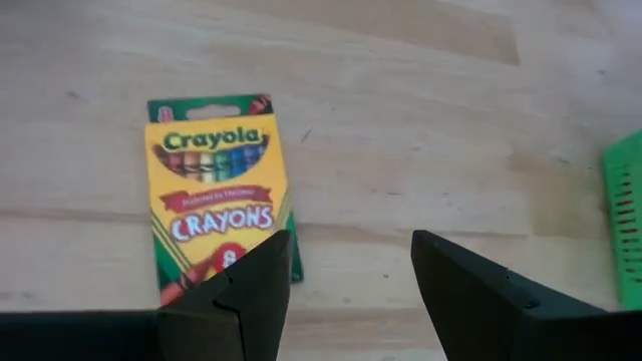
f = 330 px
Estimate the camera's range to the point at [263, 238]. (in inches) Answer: 7.1 inches
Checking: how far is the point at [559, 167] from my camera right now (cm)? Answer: 25.1 centimetres
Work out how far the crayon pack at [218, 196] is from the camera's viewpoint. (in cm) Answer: 18.0 centimetres
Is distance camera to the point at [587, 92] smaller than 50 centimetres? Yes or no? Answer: yes
